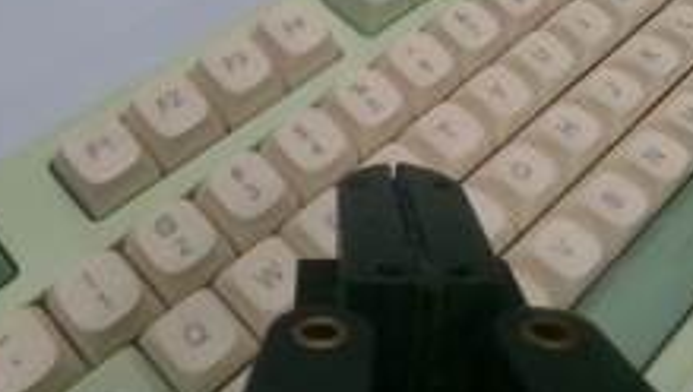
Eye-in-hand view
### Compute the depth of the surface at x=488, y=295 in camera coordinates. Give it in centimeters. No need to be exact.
Roughly 7 cm from the viewpoint.

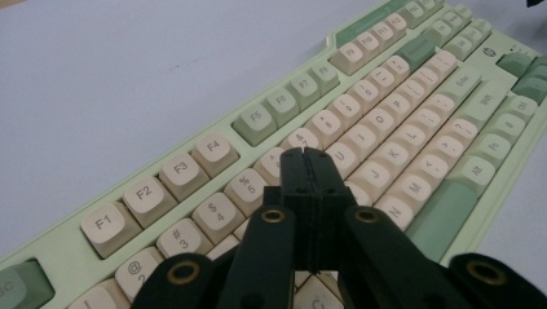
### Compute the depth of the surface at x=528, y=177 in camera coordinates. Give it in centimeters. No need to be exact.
Roughly 18 cm from the viewpoint.

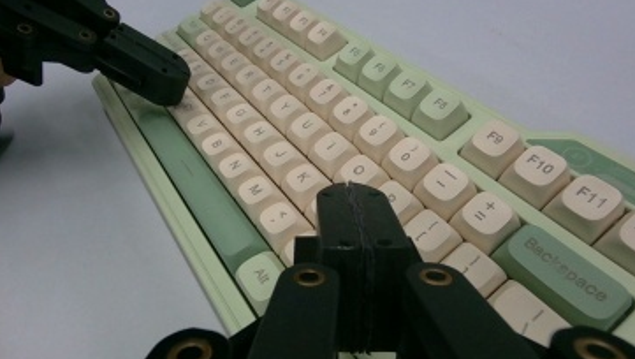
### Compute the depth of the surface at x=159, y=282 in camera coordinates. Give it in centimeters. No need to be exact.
Roughly 18 cm from the viewpoint.

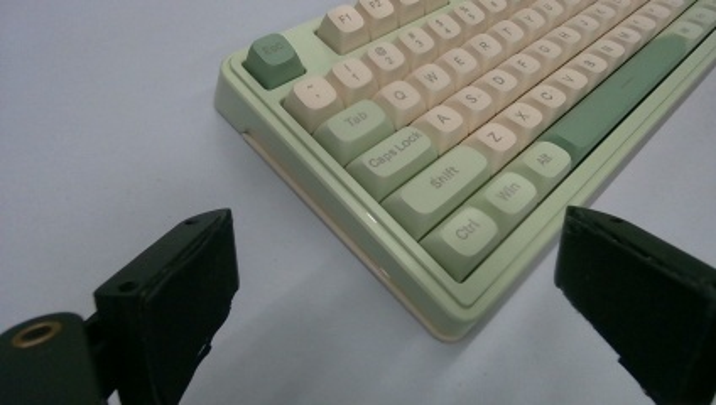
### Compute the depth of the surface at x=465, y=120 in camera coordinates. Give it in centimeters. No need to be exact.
Roughly 15 cm from the viewpoint.

